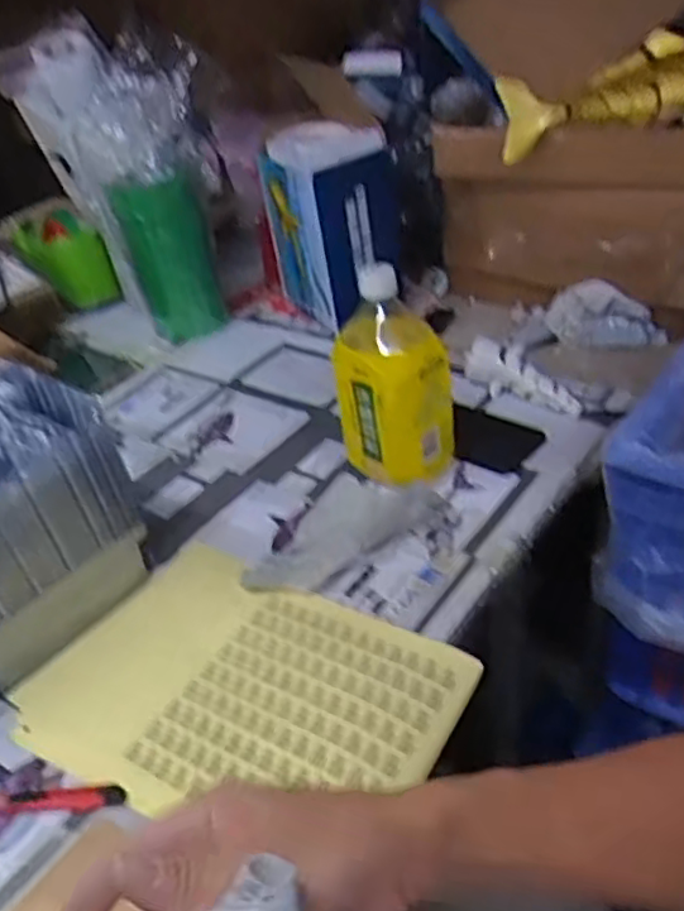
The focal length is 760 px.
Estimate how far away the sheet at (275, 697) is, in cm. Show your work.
Edge pixels: (74, 640), (423, 781)
True span ~ 28.4 cm
Span in the image = sqrt((423 - 74)**2 + (781 - 640)**2) = 376 px
Depth = focal length * true span / span in the image = 760 * 28.4 / 376 = 57.4 cm
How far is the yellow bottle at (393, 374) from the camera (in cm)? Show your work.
Edge pixels: (376, 262), (408, 484)
True span ~ 21.0 cm
Span in the image = sqrt((408 - 376)**2 + (484 - 262)**2) = 224 px
Depth = focal length * true span / span in the image = 760 * 21.0 / 224 = 71.2 cm
